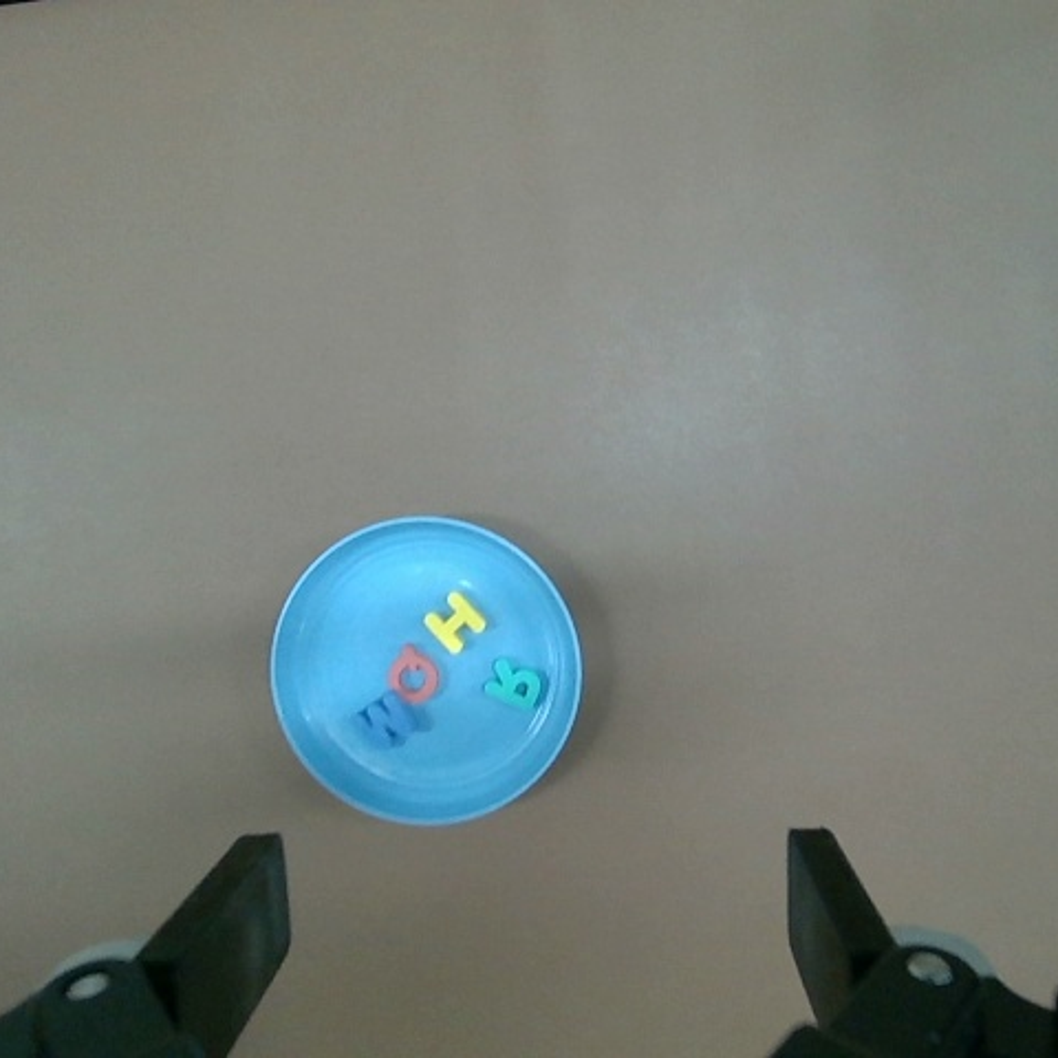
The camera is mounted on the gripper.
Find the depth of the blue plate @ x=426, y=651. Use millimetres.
Approximately 556 mm
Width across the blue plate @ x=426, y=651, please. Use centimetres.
Approximately 19.6 cm
